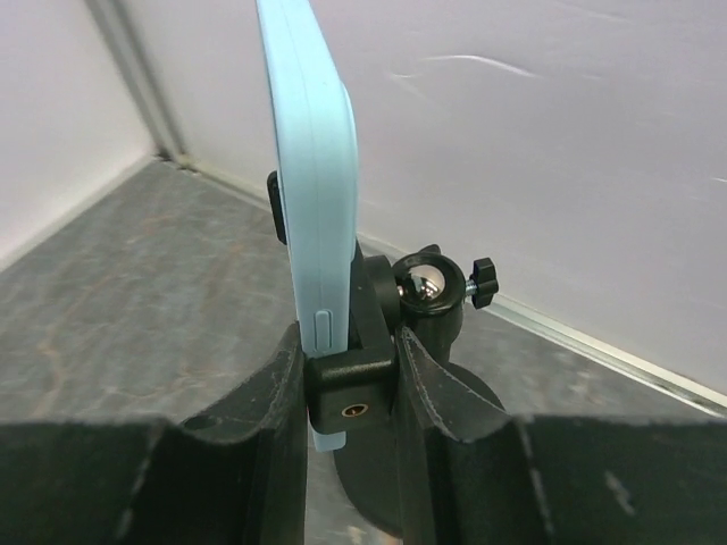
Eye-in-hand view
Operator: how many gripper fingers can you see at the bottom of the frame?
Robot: two
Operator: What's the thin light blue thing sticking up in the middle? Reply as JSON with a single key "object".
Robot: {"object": "phone"}
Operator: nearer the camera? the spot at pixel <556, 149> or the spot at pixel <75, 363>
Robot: Looks like the spot at pixel <556, 149>.
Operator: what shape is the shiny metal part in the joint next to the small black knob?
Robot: round, like a ball
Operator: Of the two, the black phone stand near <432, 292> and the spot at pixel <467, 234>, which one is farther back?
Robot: That would be the spot at pixel <467, 234>.
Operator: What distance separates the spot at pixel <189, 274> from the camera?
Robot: It's roughly 38.7 cm from the lens.
